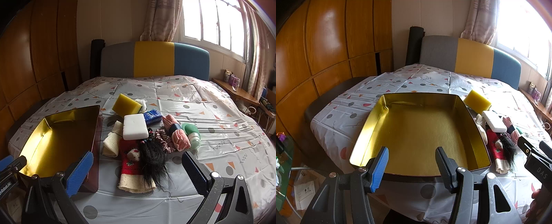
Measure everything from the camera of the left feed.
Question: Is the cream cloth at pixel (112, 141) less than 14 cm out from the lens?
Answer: No

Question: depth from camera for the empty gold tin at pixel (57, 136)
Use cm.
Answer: I'd say 29.9 cm.

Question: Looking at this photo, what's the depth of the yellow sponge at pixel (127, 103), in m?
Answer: Looks like 0.346 m.

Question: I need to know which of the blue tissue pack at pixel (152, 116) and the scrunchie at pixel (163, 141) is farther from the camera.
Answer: The blue tissue pack is further away.

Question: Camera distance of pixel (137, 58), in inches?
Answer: About 34.6 in from the camera.

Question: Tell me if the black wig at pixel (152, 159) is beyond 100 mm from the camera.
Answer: Yes

